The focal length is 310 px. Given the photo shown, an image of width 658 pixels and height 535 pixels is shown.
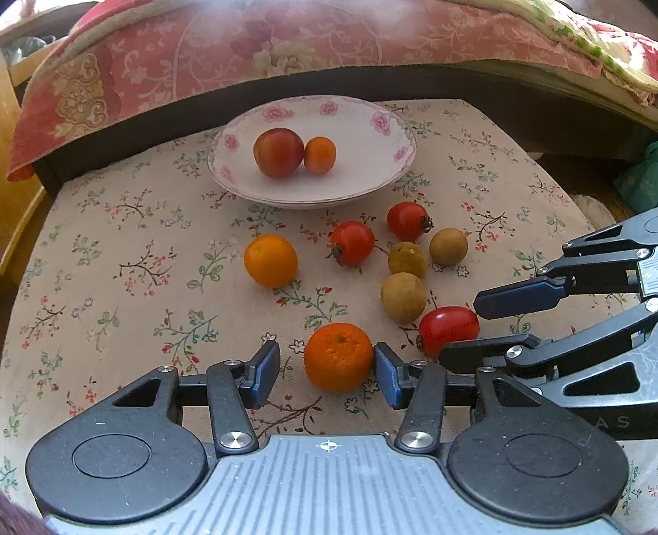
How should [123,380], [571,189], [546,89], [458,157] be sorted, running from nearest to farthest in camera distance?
[123,380], [458,157], [546,89], [571,189]

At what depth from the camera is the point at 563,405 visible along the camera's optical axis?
6.8 centimetres

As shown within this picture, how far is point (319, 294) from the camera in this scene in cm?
19.5

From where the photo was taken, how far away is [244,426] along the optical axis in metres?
0.06

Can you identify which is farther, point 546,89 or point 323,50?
point 546,89

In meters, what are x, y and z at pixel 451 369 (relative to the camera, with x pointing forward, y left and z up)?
(0.145, -0.064, -0.047)

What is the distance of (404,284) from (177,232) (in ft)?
0.58

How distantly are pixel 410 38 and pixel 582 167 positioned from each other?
0.62 metres

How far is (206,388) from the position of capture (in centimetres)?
8.6

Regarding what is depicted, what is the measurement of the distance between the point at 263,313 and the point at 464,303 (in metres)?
0.13

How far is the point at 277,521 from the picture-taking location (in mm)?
36

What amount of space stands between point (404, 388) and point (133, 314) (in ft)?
0.60

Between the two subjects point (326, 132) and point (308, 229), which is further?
point (326, 132)

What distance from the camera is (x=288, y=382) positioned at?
0.16 m

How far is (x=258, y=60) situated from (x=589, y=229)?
39.5cm

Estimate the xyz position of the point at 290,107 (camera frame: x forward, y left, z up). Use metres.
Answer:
(0.293, 0.040, 0.183)

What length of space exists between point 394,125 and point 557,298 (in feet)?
0.70

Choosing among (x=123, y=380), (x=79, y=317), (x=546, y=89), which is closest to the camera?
(x=123, y=380)

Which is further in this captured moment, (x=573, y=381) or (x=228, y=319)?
(x=228, y=319)

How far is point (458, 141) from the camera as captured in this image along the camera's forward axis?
29.6 cm

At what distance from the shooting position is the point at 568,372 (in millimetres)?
83

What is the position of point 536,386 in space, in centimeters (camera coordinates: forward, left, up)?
(8.2, -7.1, -3.7)

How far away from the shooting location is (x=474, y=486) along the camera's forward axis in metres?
0.04
